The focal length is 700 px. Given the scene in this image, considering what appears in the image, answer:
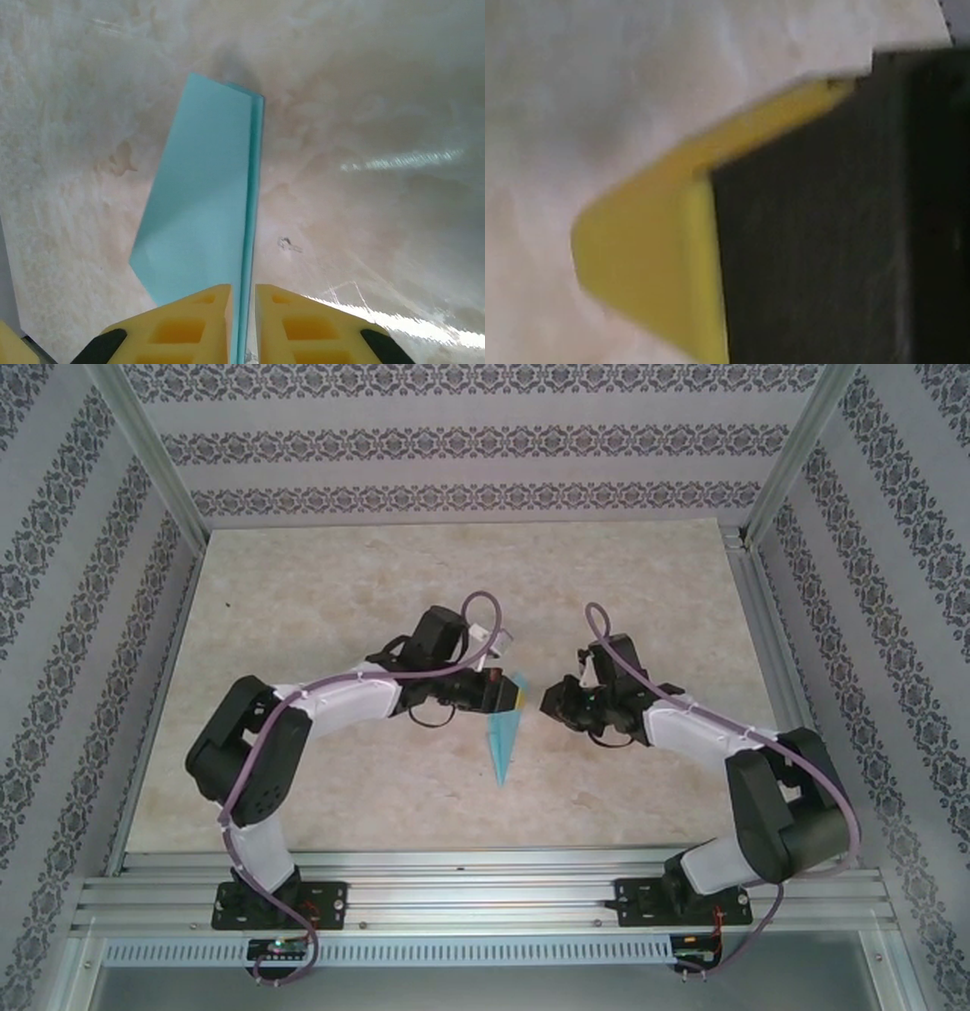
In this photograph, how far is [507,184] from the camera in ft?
0.663

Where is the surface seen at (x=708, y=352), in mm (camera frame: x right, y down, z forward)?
(-3, 26, 107)

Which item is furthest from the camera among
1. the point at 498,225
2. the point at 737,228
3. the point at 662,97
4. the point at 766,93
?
the point at 766,93

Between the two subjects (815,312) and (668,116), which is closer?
(815,312)

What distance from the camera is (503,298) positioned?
19.4 cm

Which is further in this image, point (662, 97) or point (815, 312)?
point (662, 97)

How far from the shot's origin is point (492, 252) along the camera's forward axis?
0.637 ft

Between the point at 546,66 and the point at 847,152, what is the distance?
0.140 metres

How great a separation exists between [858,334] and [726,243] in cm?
2.6

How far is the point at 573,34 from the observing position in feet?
0.765

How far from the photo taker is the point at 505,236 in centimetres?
19.8

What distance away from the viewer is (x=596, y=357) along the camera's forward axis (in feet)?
0.705

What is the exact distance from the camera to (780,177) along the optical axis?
0.106m

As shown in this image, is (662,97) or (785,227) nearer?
(785,227)

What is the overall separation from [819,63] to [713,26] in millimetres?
82

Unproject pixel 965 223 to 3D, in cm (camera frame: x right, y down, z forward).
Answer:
(3.8, 0.7, 11.2)

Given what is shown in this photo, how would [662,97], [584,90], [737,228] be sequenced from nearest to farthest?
[737,228], [584,90], [662,97]

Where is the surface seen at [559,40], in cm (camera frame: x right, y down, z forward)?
(-5.4, -4.5, 22.8)

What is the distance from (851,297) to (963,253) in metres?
0.020

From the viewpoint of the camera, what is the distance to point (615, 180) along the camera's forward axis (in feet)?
0.772

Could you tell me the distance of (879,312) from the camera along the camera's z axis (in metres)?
0.110

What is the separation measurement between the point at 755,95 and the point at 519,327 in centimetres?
15.4
